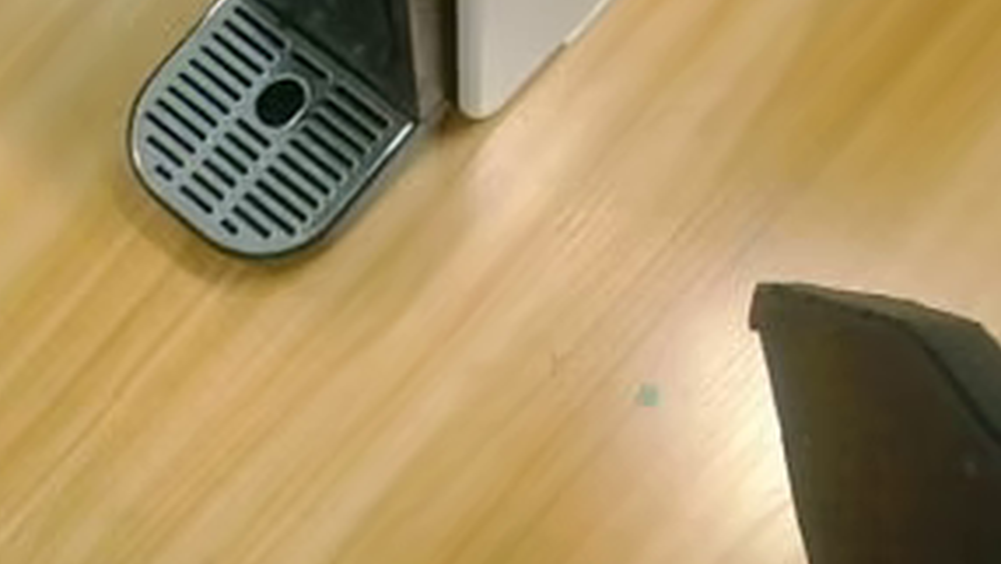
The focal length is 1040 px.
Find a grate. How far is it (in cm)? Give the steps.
Position in the image: (260, 138)
Edge pixels: (164, 61), (347, 208)
Span in pixels = sqrt((347 - 164)^2 + (208 - 61)^2) = 235 px
Physical span: about 8.3 cm
Depth = focal length * physical span / span in pixels = 1040 * 8.3 / 235 = 36.7 cm
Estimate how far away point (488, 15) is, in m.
0.296
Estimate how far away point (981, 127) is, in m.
0.352
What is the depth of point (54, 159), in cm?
38.5
